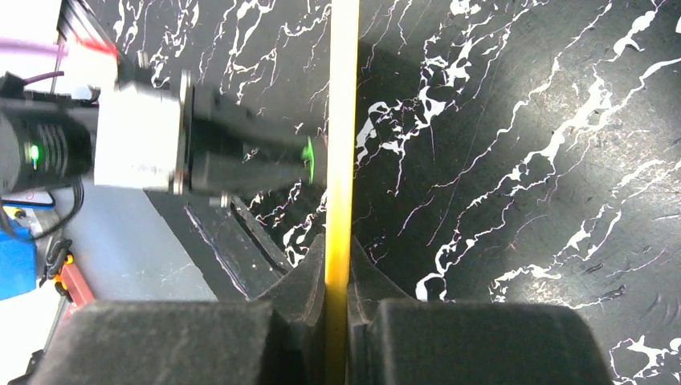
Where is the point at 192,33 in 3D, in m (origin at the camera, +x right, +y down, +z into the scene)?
(-0.198, -0.217, 0.459)

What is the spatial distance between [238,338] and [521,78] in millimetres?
297

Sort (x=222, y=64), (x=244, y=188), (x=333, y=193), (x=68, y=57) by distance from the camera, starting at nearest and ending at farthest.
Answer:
1. (x=333, y=193)
2. (x=68, y=57)
3. (x=244, y=188)
4. (x=222, y=64)

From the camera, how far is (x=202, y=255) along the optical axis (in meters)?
0.51

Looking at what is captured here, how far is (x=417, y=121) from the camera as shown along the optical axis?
0.32m

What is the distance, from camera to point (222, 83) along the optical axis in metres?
0.44

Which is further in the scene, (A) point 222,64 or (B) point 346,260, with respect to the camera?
(A) point 222,64

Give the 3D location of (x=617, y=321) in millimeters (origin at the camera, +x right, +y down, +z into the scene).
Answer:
(204, 93, 255)

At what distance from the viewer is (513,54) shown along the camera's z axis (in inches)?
10.55

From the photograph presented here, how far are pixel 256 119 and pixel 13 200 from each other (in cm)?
73.4

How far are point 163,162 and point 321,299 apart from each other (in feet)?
0.47

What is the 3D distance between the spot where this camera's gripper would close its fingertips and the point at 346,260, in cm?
6.0

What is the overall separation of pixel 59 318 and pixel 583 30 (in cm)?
107.5

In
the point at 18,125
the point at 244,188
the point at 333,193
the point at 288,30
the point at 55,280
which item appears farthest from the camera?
the point at 55,280

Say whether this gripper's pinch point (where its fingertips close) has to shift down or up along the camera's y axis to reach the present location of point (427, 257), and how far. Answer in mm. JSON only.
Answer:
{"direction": "down", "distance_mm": 40}

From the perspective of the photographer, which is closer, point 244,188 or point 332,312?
point 332,312

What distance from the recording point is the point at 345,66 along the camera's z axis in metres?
0.08

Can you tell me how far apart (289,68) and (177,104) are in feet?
0.73

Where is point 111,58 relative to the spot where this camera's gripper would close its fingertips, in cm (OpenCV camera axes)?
(-10.5, -8.5, 2.0)

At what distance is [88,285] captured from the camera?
731 millimetres

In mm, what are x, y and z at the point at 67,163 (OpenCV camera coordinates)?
(-172, -21, 216)

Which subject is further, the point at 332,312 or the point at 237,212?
the point at 237,212

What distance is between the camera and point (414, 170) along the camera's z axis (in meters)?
0.32

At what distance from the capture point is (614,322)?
255 mm

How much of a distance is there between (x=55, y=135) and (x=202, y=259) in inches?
12.97

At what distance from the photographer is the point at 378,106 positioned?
33.3cm

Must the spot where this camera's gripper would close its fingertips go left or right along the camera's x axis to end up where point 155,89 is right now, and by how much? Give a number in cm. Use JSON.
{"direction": "left", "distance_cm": 8.8}
